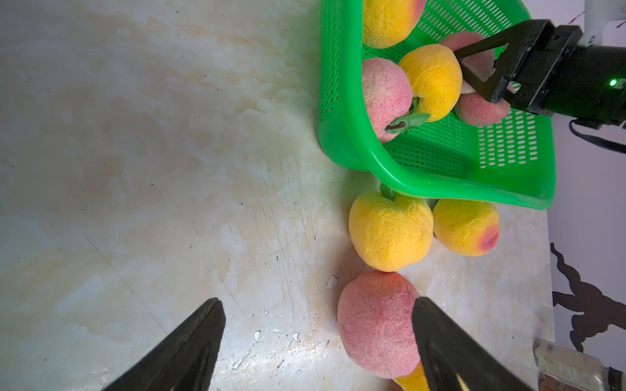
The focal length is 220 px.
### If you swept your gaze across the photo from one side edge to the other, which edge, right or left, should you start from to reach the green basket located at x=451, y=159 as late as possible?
left

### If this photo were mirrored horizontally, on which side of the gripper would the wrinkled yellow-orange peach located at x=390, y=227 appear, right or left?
left

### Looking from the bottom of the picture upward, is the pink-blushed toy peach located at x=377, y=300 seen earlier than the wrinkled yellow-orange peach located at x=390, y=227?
yes

